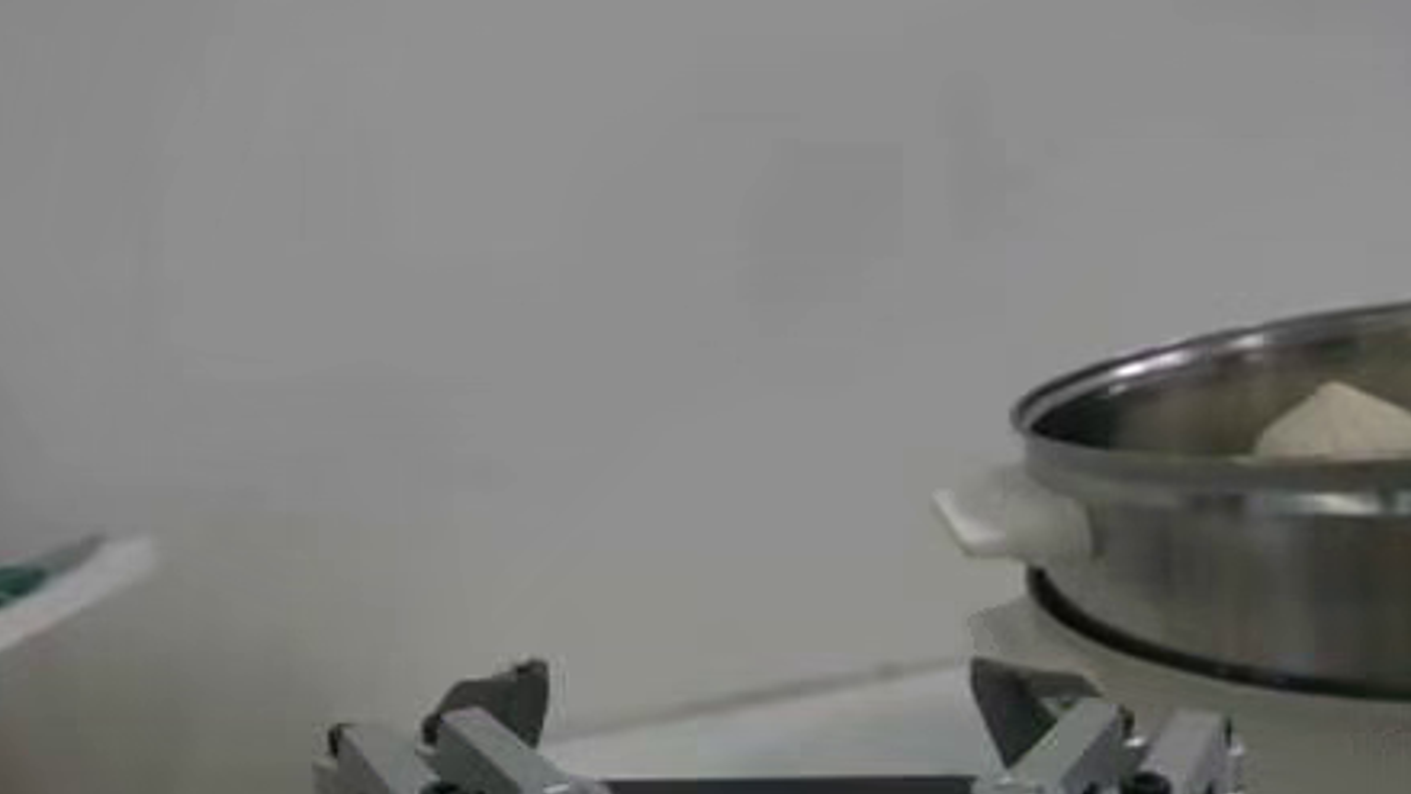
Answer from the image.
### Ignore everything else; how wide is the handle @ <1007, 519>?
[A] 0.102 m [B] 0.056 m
[B]

